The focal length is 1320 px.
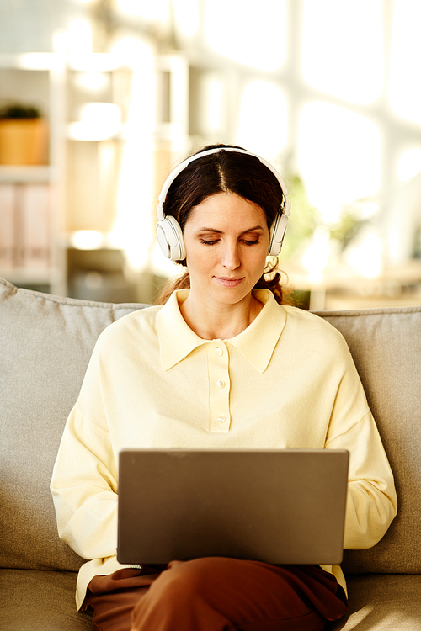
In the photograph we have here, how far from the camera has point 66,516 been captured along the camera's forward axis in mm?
2338

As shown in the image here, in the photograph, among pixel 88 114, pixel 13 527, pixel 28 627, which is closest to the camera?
pixel 28 627

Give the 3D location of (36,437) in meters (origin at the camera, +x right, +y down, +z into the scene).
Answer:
(-0.34, 0.24, 2.58)

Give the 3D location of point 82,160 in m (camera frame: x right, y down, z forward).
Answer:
(-0.70, -0.85, 7.26)

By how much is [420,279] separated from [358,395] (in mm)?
4268

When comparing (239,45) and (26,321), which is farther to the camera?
(239,45)

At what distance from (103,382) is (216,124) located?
4.97 m

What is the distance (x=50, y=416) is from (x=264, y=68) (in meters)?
4.89

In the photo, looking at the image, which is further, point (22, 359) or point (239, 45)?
point (239, 45)

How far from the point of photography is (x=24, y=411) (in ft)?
8.55

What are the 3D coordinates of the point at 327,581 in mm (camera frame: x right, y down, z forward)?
(187, 424, 2098)

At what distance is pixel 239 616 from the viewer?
5.86 ft

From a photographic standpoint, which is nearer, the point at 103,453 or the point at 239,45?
the point at 103,453

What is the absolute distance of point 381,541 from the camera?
2.54m

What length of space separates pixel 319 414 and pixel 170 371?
28 cm

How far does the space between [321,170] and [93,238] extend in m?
1.33

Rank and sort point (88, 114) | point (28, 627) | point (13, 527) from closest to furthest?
1. point (28, 627)
2. point (13, 527)
3. point (88, 114)

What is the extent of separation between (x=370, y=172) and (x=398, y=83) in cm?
51

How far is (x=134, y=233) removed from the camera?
273 inches

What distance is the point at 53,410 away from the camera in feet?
8.58

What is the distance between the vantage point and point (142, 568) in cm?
207

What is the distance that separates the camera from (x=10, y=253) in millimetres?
6727

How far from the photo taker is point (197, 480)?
172 cm
